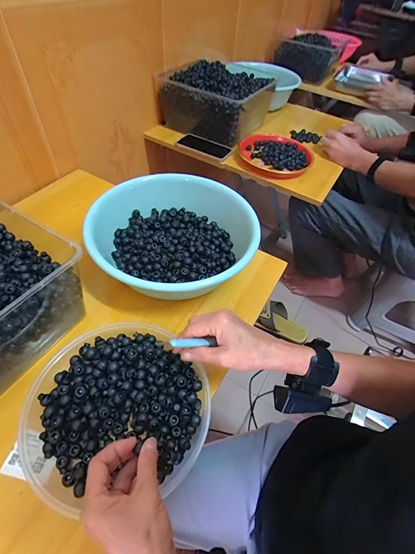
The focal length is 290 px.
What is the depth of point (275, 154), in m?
0.84
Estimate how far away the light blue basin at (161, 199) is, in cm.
53.1
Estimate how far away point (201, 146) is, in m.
0.86
